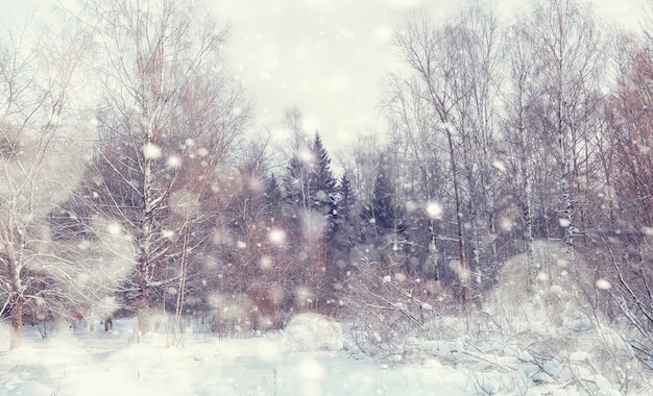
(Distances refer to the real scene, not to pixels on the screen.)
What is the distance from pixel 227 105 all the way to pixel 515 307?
8893 mm

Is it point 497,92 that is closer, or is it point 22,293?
point 22,293

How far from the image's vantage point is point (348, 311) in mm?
10570

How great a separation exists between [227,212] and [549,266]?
12.1 metres

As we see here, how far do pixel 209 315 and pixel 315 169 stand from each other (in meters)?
14.3

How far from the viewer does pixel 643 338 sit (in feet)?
16.2

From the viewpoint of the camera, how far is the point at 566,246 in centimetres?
1248

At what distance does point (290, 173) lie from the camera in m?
26.0

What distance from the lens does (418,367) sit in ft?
19.7

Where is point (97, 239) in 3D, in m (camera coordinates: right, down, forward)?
(-5.27, 0.95, 9.53)

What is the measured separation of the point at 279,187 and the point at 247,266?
12264 millimetres

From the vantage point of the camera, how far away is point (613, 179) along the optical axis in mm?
8414

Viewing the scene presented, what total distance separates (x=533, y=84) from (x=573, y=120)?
1717 millimetres

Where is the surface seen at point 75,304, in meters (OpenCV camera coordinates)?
(-4.40, 1.88, 7.26)

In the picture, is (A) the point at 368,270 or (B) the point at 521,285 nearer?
(A) the point at 368,270

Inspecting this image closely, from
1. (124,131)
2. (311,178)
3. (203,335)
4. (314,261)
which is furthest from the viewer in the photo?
(311,178)

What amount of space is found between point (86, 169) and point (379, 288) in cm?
768

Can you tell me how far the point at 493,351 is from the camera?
511 centimetres

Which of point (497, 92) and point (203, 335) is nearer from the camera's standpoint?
point (203, 335)

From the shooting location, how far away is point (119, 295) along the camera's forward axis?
37.5ft

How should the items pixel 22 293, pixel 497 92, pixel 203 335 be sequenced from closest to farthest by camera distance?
pixel 22 293 → pixel 203 335 → pixel 497 92

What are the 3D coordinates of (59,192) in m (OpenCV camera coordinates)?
(-5.90, -0.13, 9.17)

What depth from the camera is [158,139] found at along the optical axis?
30.6 feet
